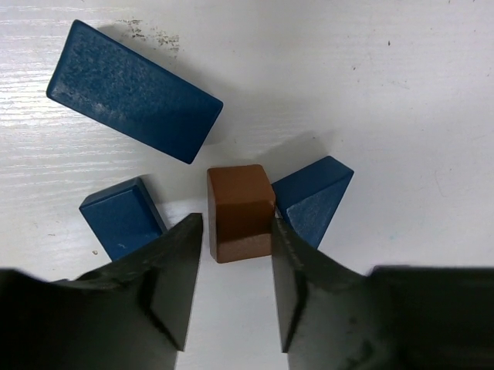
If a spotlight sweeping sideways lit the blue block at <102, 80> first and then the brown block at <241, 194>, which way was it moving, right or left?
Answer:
right
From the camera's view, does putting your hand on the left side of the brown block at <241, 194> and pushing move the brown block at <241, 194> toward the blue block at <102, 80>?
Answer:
no
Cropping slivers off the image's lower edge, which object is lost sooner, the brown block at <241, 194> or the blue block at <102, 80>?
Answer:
the brown block
